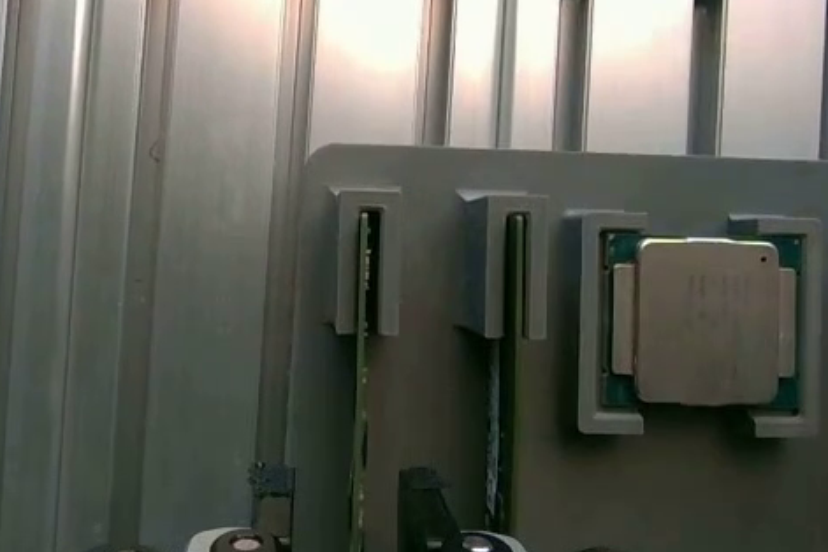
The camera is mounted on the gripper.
Which side should I shove the square silver processor from, left or right, so it slides out of the frame across the more distant side edge? -> right
If you pull the grey plastic holder tray seen at [758, 510] toward the centre of the photo, on which side of it are you, left or right? -> left
